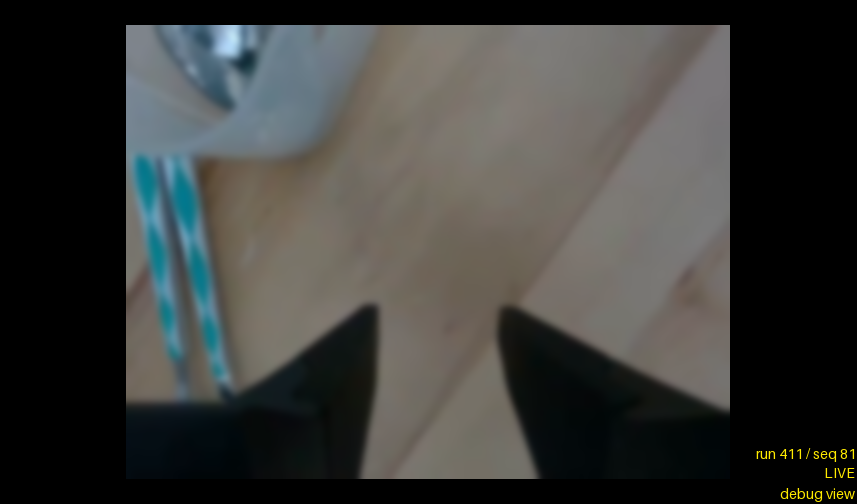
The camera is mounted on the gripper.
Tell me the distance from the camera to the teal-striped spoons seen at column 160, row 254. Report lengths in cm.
15.8
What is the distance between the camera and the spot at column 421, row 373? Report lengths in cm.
16.8
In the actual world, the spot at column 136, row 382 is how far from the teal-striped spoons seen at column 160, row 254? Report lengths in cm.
5.8
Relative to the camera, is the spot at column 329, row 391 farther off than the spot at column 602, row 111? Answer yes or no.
No
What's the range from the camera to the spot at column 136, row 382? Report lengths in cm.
16.7
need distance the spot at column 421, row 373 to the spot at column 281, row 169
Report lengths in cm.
10.0
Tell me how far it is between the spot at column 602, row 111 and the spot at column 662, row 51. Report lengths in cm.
3.1
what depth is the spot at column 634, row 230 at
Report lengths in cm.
16.3
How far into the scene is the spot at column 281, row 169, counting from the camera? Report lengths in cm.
15.9
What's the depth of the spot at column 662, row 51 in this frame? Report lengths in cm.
15.6
